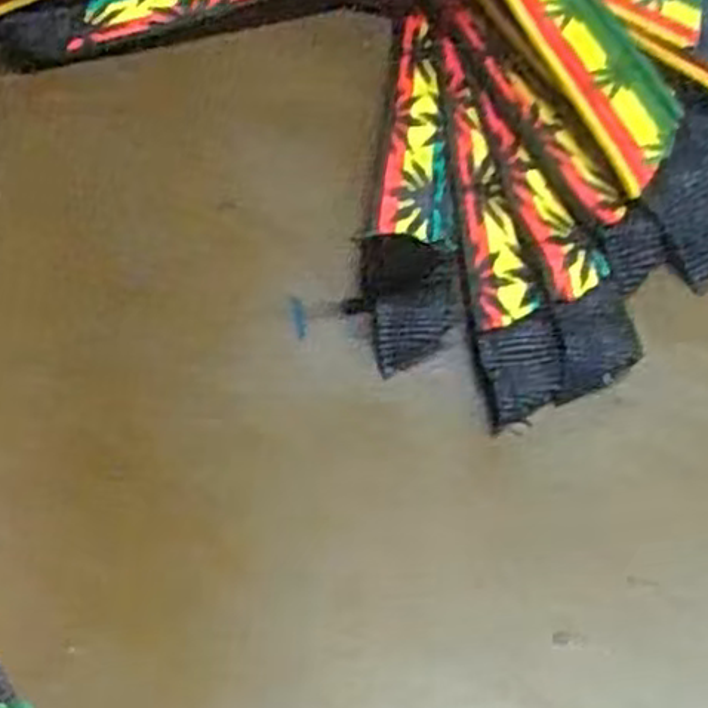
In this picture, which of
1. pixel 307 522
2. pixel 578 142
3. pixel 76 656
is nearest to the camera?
pixel 76 656

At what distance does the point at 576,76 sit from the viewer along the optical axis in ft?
1.20

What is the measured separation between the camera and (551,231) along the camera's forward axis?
1.137ft

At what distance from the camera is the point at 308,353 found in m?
0.33

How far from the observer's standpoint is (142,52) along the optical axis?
415mm

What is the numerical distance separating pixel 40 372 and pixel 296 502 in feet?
0.65

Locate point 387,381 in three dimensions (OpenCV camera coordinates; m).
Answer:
(0.010, 0.008, 0.318)

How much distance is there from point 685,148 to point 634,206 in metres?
0.03

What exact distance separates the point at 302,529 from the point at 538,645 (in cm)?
6.9

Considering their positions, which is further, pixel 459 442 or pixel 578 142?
pixel 578 142

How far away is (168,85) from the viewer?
41.1 centimetres

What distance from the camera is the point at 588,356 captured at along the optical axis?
322mm

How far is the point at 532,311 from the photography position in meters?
0.33

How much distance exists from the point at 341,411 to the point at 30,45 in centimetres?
21.0

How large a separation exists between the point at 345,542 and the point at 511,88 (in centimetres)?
18.2

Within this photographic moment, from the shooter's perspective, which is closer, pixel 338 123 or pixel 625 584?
pixel 625 584

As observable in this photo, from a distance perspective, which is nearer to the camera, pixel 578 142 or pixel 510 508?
pixel 510 508

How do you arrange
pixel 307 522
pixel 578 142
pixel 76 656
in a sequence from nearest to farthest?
pixel 76 656 → pixel 307 522 → pixel 578 142

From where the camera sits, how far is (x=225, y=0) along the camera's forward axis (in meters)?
0.42

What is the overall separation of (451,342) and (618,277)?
6.0 centimetres

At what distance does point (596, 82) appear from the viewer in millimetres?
359

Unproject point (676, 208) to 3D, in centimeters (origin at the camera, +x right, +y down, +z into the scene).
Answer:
(10.0, -4.6, 34.3)

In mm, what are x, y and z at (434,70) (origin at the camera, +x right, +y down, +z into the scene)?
(29, -104, 393)
